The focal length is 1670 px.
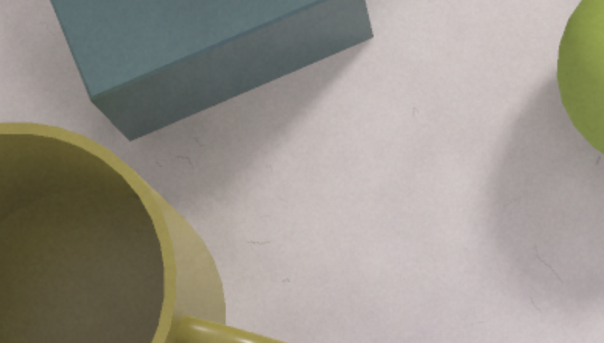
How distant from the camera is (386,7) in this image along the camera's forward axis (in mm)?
516

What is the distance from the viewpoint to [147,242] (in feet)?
1.658

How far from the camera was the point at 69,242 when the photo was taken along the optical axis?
1.666 feet

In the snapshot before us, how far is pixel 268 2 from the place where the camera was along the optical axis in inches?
18.21

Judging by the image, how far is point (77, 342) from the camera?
1.647ft

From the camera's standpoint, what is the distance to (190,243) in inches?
18.16

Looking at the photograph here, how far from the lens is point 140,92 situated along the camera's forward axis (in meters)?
0.474

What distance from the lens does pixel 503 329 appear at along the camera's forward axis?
1.618 ft

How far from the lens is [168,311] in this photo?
1.378ft
